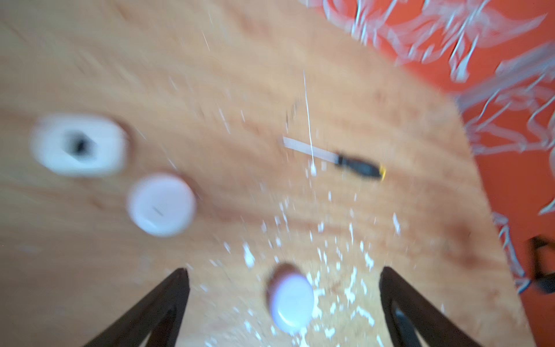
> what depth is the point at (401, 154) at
40.4 cm
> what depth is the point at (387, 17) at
47.1 cm
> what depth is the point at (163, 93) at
22.3 cm
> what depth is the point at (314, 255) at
24.3 cm
